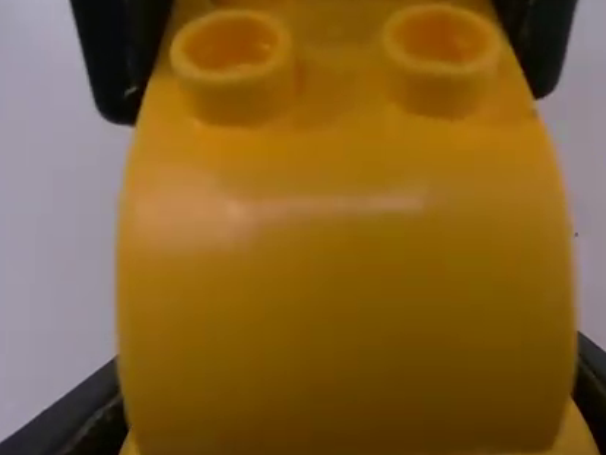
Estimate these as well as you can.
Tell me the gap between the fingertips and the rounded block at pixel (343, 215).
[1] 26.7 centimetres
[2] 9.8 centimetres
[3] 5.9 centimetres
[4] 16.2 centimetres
[3]
